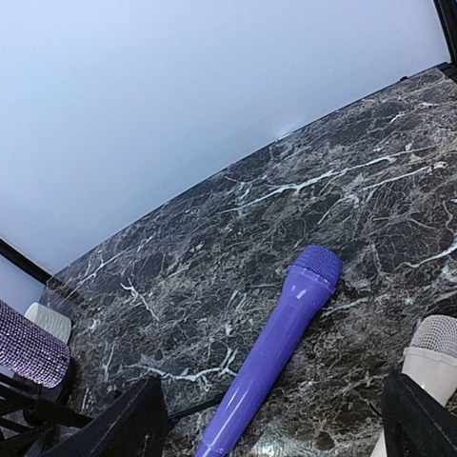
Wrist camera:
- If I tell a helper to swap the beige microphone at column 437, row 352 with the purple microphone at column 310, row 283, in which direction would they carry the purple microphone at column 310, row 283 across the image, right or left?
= right
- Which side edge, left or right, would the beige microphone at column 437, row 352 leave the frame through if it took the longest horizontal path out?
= left
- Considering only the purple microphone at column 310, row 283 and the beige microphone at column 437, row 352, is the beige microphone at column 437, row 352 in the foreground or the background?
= the foreground
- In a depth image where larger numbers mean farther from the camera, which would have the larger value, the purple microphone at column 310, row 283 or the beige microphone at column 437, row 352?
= the purple microphone
